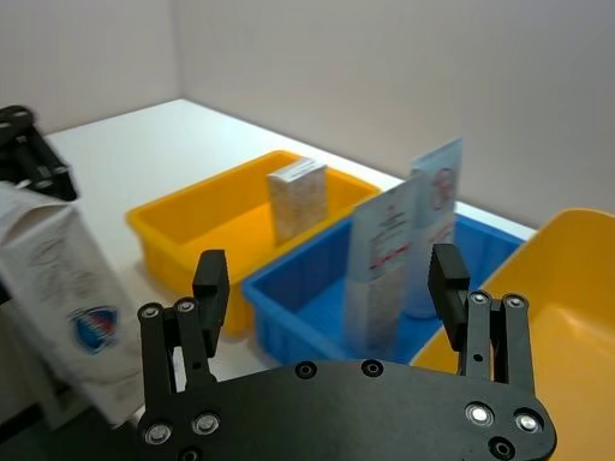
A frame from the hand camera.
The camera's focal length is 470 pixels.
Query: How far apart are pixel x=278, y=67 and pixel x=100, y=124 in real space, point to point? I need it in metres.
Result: ~0.384 m
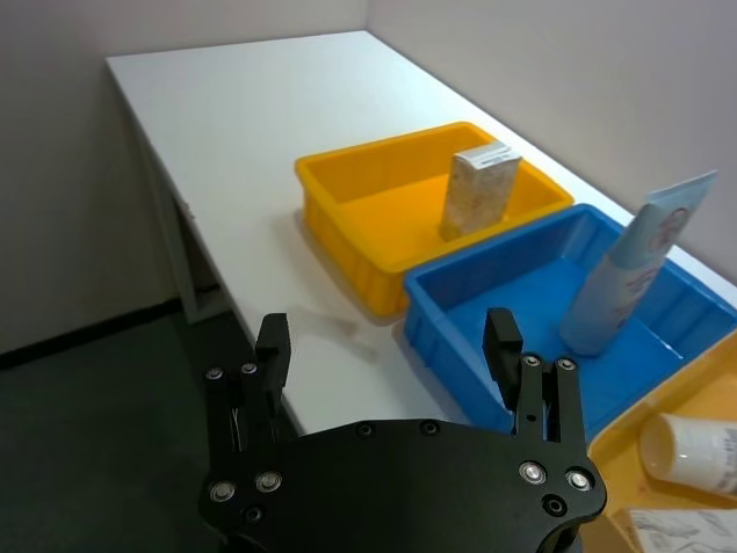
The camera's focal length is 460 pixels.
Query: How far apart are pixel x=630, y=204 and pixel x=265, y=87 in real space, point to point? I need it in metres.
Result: ~0.563 m
